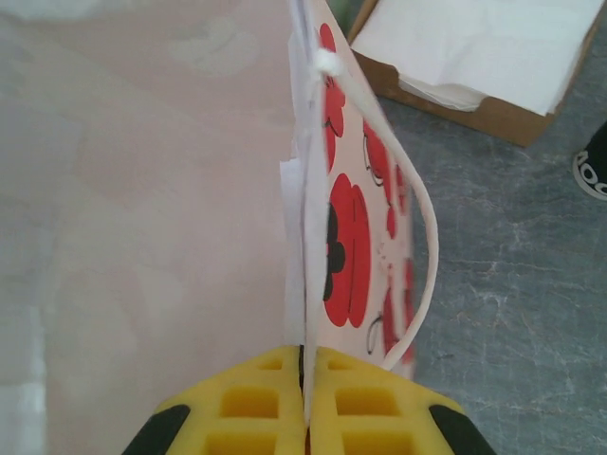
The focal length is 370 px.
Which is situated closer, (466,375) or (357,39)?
(466,375)

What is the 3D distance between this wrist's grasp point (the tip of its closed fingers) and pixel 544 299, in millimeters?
321

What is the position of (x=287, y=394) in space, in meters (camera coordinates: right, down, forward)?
(-0.004, 0.031, 0.068)

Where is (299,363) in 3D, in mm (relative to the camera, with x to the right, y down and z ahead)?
(-2, 30, 80)

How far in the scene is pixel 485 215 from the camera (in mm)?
358

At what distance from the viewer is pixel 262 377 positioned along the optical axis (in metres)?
0.074

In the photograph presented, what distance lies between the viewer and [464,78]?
345mm

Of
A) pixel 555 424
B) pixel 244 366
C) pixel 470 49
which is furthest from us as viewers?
pixel 470 49

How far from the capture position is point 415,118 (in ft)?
1.303

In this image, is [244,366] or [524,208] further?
[524,208]

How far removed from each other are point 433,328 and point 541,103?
22.1cm

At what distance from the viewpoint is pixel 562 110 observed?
1.246 ft

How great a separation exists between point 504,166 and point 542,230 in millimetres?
72

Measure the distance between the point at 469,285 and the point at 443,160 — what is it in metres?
0.128

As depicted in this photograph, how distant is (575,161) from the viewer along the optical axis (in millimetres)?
355

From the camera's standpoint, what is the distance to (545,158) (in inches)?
14.45

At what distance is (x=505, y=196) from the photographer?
36.1 cm

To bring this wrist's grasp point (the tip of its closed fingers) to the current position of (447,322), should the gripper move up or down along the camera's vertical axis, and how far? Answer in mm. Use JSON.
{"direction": "down", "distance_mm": 54}

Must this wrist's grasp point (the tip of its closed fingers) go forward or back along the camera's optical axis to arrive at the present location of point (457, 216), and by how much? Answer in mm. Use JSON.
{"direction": "forward", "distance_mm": 268}

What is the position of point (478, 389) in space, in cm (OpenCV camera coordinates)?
(14.8, 14.2, 31.7)

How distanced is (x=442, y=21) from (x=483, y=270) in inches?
10.07

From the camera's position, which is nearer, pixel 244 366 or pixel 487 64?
pixel 244 366

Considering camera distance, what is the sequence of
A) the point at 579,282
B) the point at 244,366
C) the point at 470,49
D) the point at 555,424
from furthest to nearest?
the point at 470,49 → the point at 579,282 → the point at 555,424 → the point at 244,366

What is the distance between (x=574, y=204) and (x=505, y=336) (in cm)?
14.5

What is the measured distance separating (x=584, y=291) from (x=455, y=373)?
0.453ft

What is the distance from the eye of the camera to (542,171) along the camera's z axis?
364 mm

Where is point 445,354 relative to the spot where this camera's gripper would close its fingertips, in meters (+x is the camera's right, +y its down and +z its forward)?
(0.122, 0.080, 0.235)
